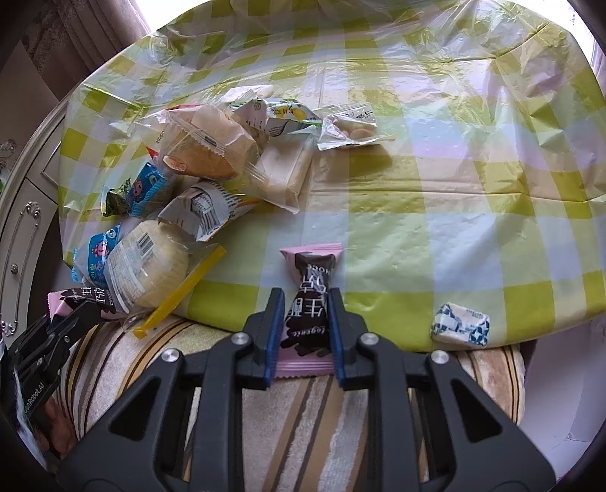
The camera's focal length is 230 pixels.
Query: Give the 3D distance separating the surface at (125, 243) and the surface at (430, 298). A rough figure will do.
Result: 22 centimeters
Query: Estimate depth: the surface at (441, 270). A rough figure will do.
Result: 13 centimeters
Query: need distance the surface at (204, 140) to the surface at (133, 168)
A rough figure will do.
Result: 25 centimeters
